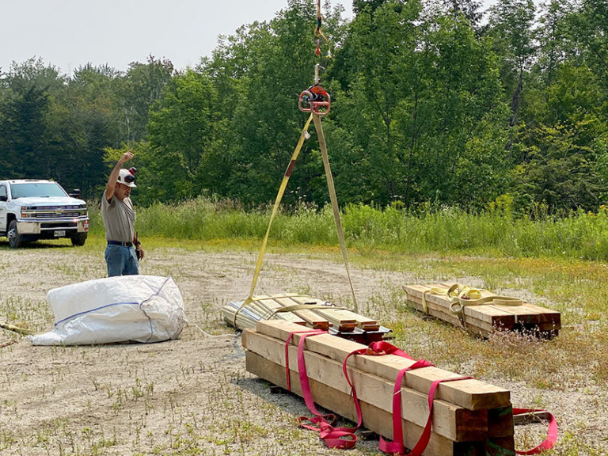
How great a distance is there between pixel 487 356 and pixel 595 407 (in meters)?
1.80

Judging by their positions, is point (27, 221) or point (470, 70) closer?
point (27, 221)

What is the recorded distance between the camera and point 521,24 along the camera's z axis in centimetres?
6149

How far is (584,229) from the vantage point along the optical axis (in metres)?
18.6

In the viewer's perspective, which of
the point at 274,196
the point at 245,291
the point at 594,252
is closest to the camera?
the point at 245,291

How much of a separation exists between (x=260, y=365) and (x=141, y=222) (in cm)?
2319

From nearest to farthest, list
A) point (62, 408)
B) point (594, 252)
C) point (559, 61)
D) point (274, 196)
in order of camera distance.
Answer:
point (62, 408), point (594, 252), point (274, 196), point (559, 61)

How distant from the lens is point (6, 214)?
24.1 metres

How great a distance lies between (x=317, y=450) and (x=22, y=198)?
20.8 m

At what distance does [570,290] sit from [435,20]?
2734 cm

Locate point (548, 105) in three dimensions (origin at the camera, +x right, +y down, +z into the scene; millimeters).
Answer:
(16437, -8233, 52123)

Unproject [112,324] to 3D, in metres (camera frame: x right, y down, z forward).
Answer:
(-2.16, 1.10, 8.97)

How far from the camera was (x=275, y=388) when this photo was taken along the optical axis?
6.92 metres

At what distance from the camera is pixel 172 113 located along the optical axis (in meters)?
59.8

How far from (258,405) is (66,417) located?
1.49 metres

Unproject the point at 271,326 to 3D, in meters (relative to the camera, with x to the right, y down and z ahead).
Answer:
(-0.29, 0.88, 7.03)

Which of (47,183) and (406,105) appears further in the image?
(406,105)

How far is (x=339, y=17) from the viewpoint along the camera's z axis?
53967 mm

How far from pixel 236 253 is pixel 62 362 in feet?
41.8

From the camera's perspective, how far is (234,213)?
1098 inches

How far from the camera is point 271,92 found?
157 feet

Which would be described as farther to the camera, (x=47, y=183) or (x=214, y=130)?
(x=214, y=130)

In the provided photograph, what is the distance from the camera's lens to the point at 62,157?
2865 inches
